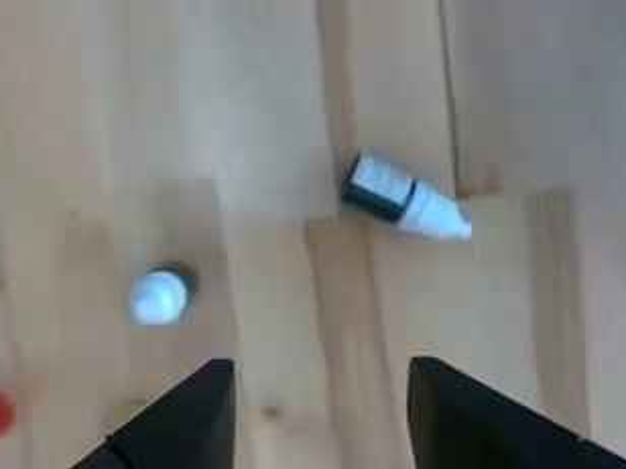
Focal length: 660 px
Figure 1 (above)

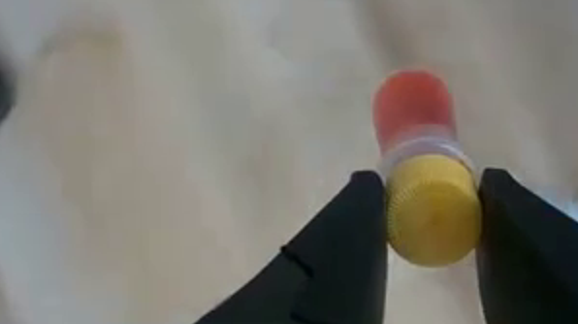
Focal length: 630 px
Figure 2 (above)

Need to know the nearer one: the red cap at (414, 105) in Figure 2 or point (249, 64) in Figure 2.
It looks like the red cap at (414, 105) in Figure 2 is nearer.
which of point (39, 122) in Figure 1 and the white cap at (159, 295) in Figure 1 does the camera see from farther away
Point (39, 122) in Figure 1.
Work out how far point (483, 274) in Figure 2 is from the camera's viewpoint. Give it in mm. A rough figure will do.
Depth: 94 mm.
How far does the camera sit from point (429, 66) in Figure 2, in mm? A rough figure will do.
The depth is 236 mm.
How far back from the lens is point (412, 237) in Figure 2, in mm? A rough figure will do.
Maybe 98 mm.
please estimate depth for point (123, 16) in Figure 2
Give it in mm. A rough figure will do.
Somewhere near 252 mm.
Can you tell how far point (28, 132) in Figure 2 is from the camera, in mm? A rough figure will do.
Roughly 266 mm.
